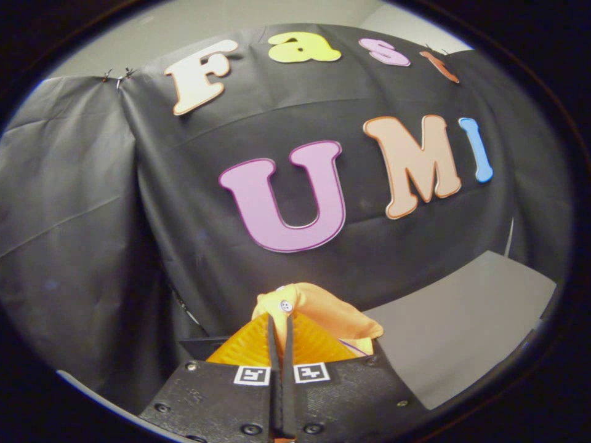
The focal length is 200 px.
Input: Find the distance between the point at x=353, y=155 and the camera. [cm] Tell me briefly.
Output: 45.9 cm.
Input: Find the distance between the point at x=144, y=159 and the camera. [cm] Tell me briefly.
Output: 40.1 cm.
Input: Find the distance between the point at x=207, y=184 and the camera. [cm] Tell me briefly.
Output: 47.6 cm.
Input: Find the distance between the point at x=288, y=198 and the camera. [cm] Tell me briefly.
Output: 49.8 cm.
